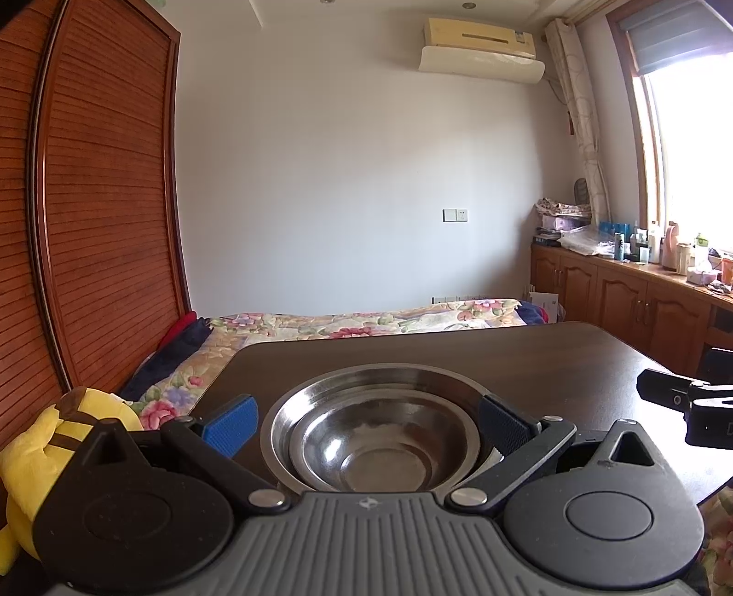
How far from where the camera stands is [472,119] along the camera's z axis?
205.2cm

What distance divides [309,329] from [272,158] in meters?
1.307

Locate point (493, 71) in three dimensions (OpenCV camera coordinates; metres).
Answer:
(0.857, -1.587, 1.873)

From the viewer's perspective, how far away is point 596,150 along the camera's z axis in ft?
5.631

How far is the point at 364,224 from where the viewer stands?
2211 millimetres

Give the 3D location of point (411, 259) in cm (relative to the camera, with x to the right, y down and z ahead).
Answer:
(29.7, -25.9, 227.3)

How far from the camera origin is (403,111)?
2.037 m

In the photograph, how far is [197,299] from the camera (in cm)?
228.2

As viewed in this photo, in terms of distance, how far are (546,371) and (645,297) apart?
1.256 m

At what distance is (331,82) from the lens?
1.971 m

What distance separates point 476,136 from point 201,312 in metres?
2.301

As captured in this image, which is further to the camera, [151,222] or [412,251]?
[412,251]

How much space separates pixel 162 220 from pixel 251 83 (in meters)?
1.433

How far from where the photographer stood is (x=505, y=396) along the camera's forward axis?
38.0 cm

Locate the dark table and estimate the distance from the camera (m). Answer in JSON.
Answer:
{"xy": [574, 367], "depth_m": 0.426}

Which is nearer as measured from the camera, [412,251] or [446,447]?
[446,447]

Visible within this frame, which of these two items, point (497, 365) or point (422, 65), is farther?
point (422, 65)

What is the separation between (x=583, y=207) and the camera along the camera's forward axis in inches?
74.97
